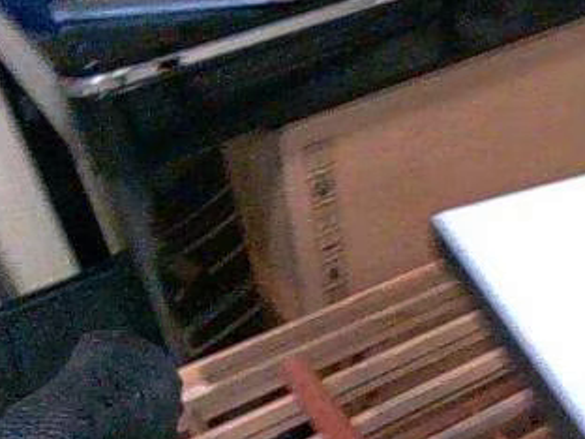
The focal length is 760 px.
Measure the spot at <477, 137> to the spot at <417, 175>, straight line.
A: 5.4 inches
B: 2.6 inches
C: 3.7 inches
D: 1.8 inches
B
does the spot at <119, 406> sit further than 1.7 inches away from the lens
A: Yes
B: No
A
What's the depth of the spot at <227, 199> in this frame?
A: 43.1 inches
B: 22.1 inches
B
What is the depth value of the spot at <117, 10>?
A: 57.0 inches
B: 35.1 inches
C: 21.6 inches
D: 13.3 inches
C
